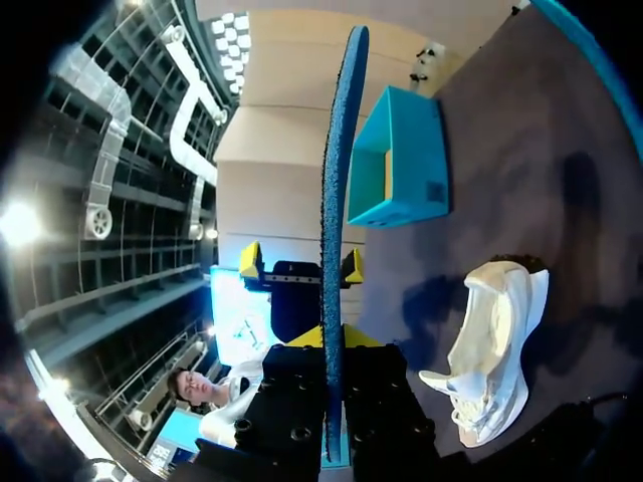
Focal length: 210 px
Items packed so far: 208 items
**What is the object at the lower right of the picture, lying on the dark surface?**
A white shoe

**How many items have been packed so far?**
So far, 208 items have been packed.

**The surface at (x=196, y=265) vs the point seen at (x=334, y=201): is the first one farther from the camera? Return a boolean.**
True

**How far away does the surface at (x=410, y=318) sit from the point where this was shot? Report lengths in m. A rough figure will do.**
0.5 m

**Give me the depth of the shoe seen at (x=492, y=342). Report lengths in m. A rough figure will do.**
0.2 m

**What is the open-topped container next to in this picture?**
The blue container is next to the long blue strip in the picture.

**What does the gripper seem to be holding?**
A long, thin, blue strip

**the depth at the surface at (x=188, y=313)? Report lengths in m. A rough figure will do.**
5.6 m

